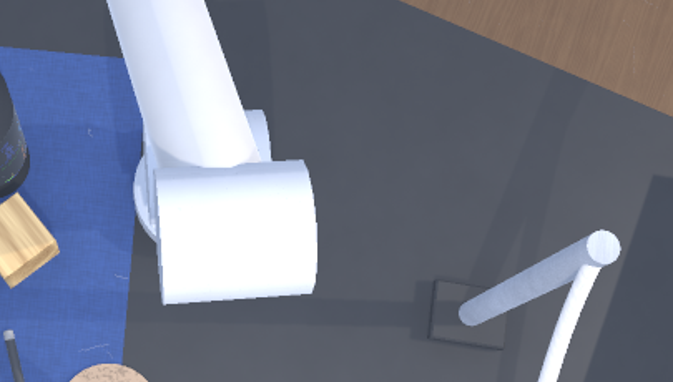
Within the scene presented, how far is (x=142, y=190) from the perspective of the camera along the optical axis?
104.1 centimetres

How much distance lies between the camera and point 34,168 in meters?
1.063

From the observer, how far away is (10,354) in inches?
39.60

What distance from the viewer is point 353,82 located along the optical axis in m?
1.145

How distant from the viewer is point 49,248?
1001mm
